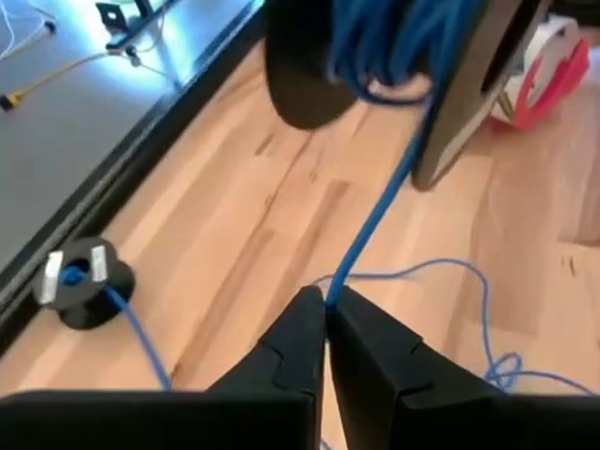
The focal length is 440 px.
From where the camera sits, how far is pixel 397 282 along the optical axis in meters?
0.320

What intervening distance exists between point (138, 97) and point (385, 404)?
2320mm

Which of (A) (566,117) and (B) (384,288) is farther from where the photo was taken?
(A) (566,117)

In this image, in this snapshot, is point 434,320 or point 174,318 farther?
point 174,318

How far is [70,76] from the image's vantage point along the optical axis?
2.398 m

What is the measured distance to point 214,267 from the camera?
353 mm

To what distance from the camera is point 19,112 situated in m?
2.225

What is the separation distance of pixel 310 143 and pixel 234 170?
0.079 m

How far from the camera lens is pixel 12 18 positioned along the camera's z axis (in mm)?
3118

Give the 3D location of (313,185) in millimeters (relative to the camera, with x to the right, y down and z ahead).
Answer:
(11, -35, 396)

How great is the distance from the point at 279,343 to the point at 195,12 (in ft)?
9.757

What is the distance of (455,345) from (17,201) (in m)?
1.947

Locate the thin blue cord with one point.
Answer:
[370, 222]

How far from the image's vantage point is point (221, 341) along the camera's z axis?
0.309 m

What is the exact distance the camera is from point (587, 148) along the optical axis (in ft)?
1.228

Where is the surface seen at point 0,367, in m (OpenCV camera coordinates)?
(-0.229, 0.109, 0.318)

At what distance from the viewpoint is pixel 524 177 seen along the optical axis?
14.38 inches

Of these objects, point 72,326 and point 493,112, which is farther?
point 493,112
